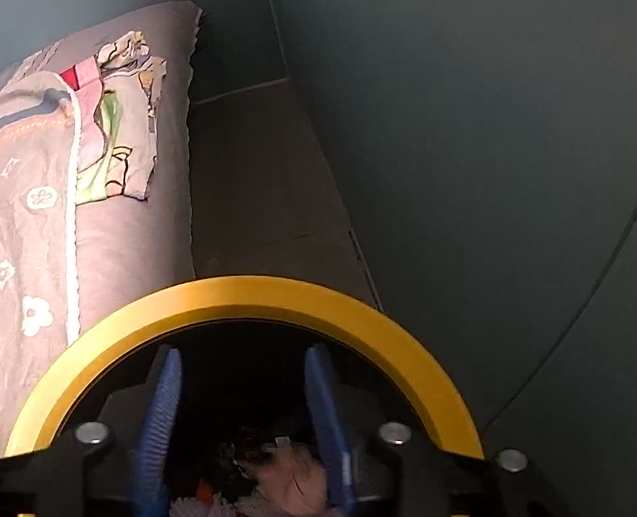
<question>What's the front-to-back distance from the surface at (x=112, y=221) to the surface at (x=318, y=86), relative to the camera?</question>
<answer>54 cm</answer>
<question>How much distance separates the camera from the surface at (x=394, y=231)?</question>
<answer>65 cm</answer>
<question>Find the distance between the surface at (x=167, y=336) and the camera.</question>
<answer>25 cm</answer>
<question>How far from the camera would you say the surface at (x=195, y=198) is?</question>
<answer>118 cm</answer>
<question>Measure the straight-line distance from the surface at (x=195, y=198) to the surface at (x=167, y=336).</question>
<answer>100 cm</answer>
